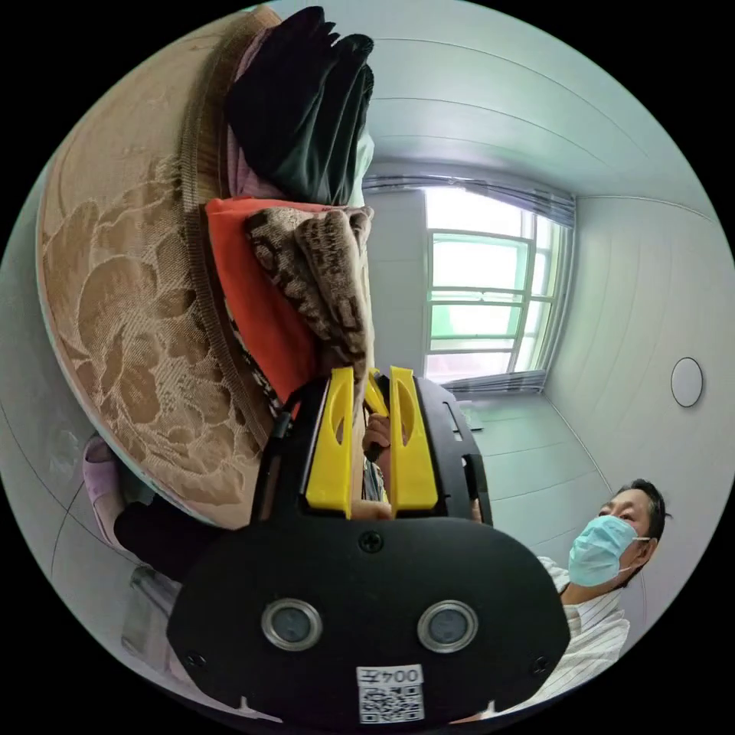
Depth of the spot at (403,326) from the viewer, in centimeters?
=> ~304.1 cm
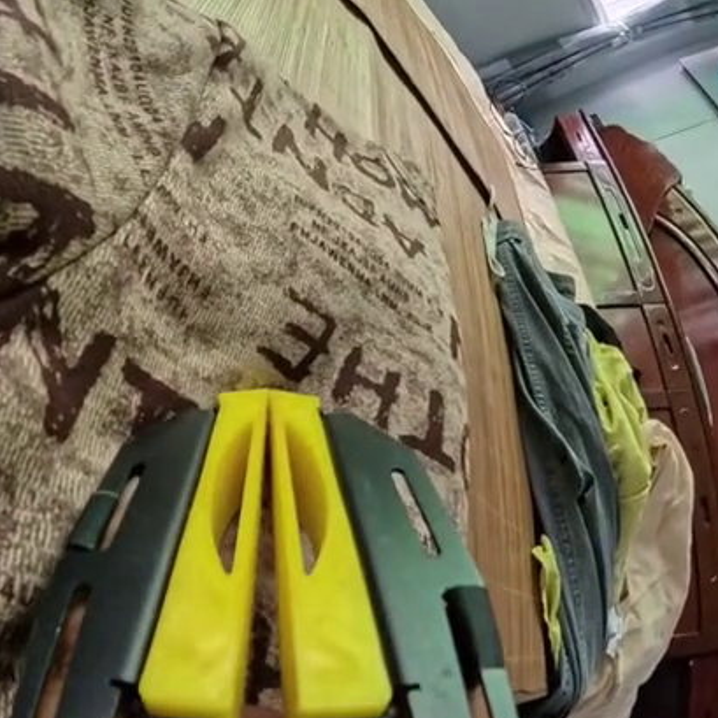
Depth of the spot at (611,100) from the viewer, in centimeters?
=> ~247.1 cm
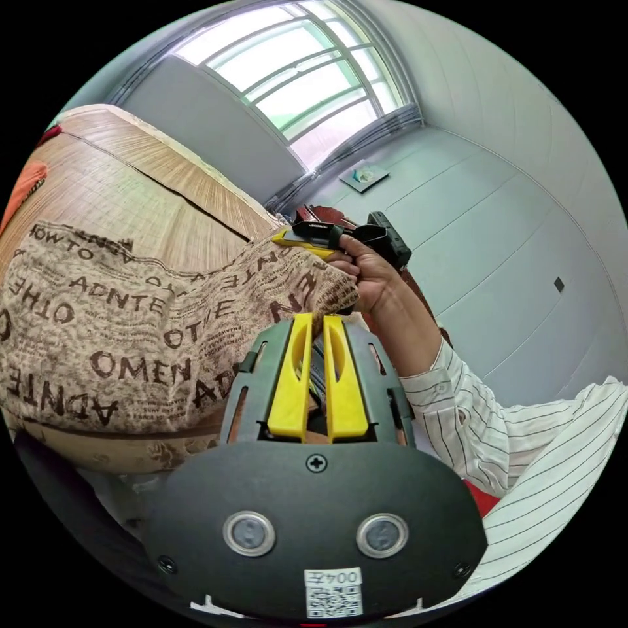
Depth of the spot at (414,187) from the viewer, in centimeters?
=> ~174.8 cm
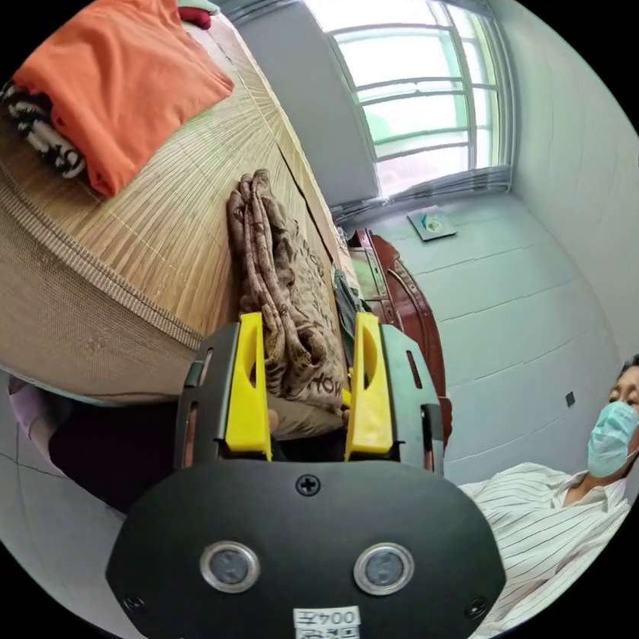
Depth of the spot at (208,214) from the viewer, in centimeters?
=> ~22.6 cm
